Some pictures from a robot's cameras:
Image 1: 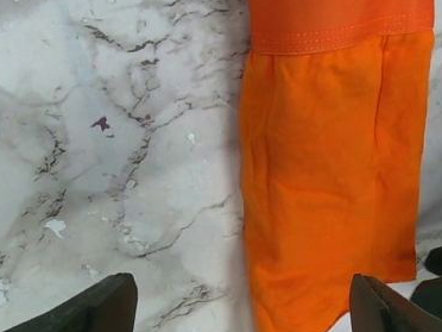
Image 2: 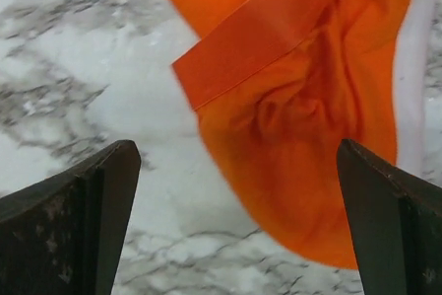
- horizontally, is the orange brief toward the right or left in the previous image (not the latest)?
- right
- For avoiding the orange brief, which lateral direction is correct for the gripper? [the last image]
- left
